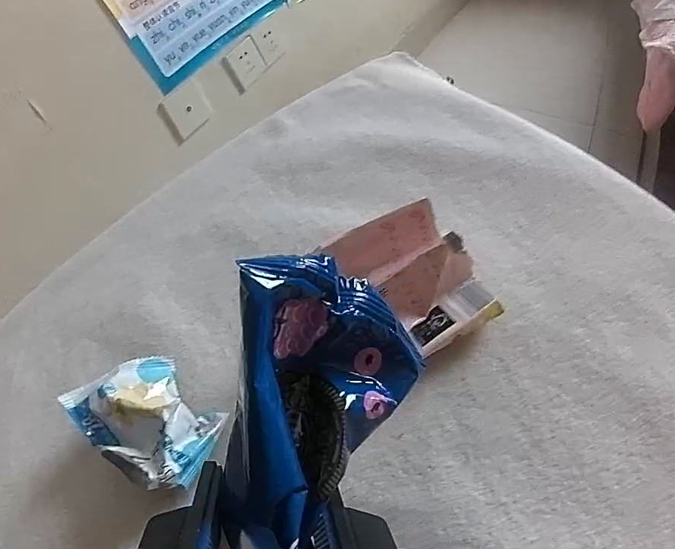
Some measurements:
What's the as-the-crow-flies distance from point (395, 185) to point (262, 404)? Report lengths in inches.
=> 9.8 inches.
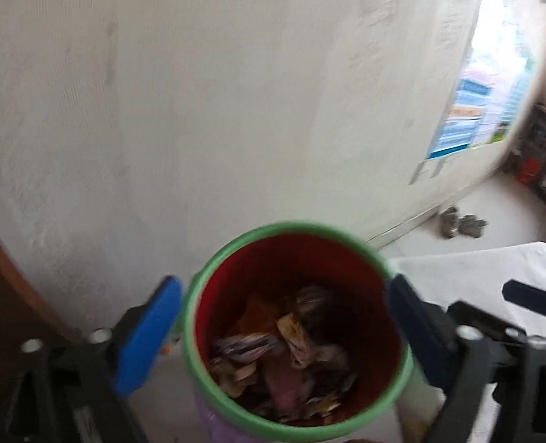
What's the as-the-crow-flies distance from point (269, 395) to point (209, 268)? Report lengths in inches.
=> 7.9 inches.
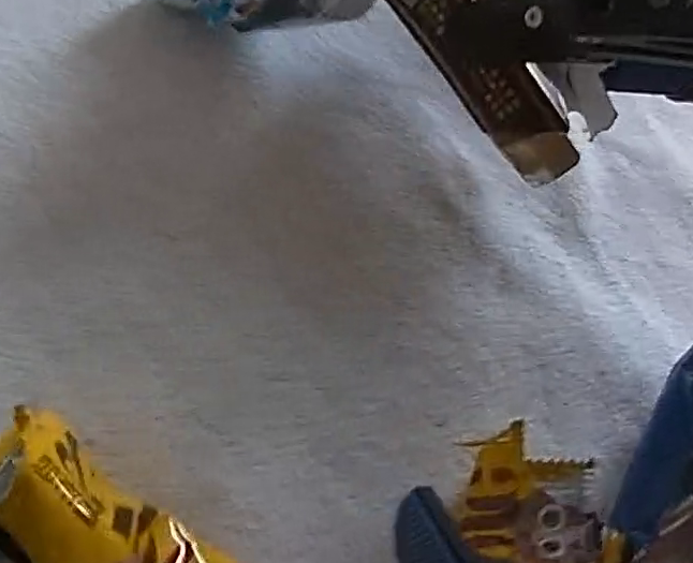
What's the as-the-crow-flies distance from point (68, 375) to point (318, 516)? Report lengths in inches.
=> 2.7 inches.
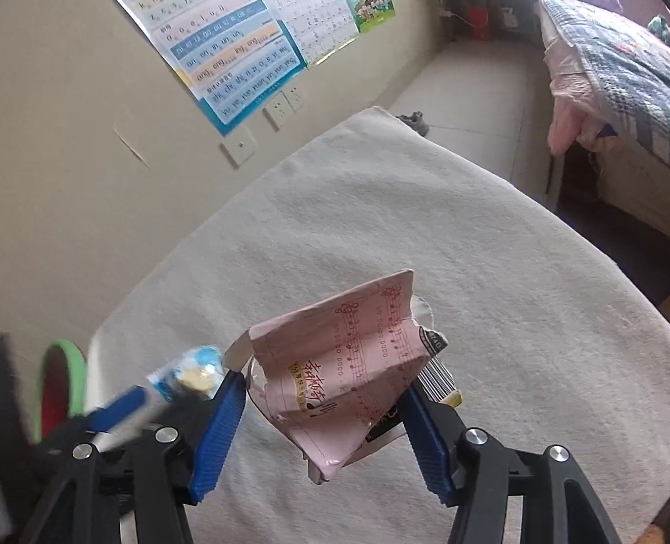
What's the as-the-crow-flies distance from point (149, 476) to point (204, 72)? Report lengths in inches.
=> 30.9 inches.
